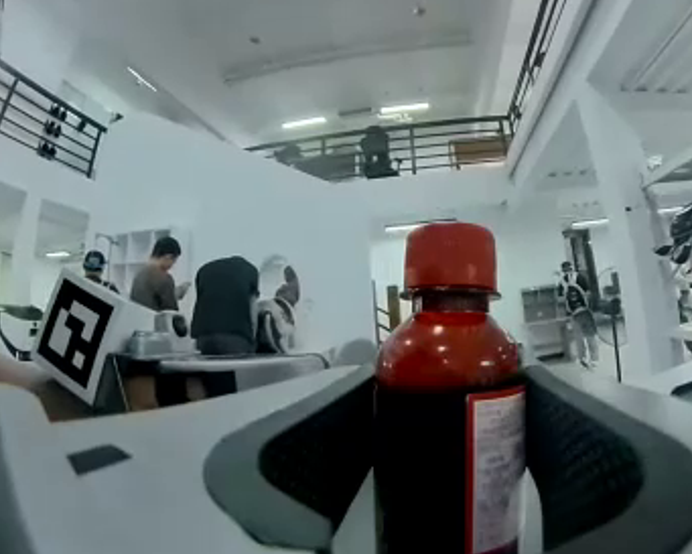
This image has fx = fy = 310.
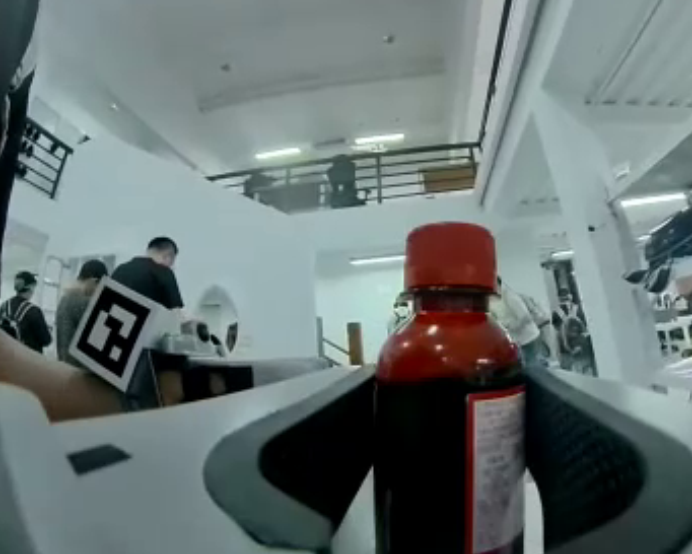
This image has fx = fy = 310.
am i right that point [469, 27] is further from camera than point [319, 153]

no

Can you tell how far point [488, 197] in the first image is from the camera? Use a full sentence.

Point [488, 197] in the first image sits 4.19 meters from the camera.

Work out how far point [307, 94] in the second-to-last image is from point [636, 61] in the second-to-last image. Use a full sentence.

The 3D distance between point [307, 94] in the second-to-last image and point [636, 61] in the second-to-last image comes to 6.43 meters.

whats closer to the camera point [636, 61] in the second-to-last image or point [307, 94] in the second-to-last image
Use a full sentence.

Between point [636, 61] in the second-to-last image and point [307, 94] in the second-to-last image, the lens is nearest to point [636, 61] in the second-to-last image.

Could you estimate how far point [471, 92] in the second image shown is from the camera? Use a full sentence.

Along the camera's viewing axis, point [471, 92] in the second image shown is 4.44 meters out.

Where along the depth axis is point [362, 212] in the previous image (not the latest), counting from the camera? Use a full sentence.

By my estimate, point [362, 212] in the previous image (not the latest) is 2.83 meters from the camera.

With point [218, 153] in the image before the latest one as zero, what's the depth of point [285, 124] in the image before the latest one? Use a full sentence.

The depth of point [285, 124] in the image before the latest one minus the depth of point [218, 153] in the image before the latest one comes out to 4.45 meters.

